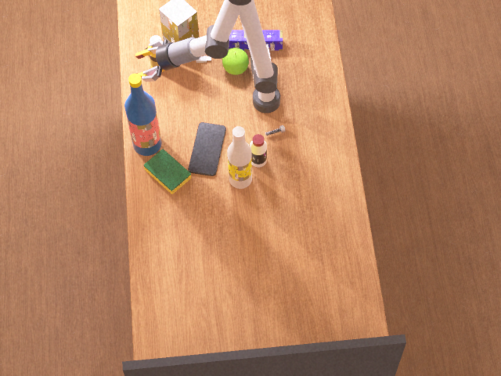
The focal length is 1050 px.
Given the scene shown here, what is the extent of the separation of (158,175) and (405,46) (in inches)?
61.73

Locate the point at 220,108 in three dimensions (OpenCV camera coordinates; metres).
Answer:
(-0.081, -0.213, 2.819)

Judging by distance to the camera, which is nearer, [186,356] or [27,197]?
[186,356]

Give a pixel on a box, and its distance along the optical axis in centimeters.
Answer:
(178,21), 274.2 centimeters

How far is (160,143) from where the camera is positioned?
275.7 cm

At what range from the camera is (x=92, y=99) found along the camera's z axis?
384.1 cm

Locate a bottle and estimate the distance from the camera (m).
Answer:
[239,160], 2.577 m

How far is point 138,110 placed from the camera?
2.58 meters

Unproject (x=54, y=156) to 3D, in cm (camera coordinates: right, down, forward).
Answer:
(-69.6, -11.3, 372.8)

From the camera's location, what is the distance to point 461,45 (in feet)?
12.91

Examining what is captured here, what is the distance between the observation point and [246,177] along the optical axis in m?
2.66

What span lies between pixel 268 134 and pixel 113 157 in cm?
109.5

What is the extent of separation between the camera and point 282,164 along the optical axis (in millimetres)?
2735

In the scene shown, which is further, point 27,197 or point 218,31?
point 27,197

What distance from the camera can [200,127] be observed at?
9.127 ft

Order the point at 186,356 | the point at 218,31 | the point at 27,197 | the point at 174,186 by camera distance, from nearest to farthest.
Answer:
the point at 186,356 → the point at 218,31 → the point at 174,186 → the point at 27,197

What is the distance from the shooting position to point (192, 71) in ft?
9.44

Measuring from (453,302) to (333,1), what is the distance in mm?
1294

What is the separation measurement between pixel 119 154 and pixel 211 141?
40.66 inches
